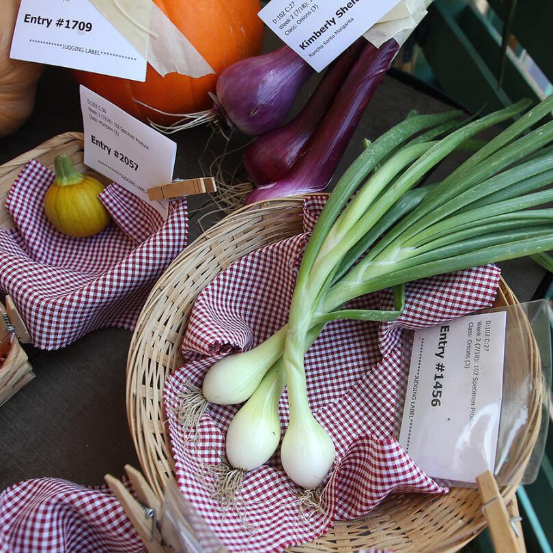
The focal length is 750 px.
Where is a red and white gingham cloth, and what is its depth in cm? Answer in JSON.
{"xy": [334, 394], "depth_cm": 66.6}
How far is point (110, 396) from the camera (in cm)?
68.0
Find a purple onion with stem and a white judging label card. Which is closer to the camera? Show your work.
Purple onion with stem: pixel (334, 127), depth ≈ 72.4 cm
White judging label card: pixel (455, 396), depth ≈ 61.0 cm
Depths: 61.0 < 72.4
Closer to the camera: white judging label card
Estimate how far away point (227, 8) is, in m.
0.758
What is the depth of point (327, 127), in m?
0.729
